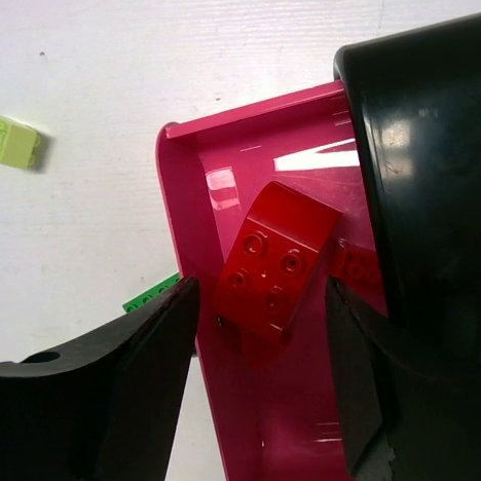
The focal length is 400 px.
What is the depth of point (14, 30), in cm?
32.8
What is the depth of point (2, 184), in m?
0.343
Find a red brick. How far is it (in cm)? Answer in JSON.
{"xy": [276, 262], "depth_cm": 15.0}
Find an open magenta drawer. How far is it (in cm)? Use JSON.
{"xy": [184, 226], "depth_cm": 16.3}
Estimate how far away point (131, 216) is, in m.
0.332
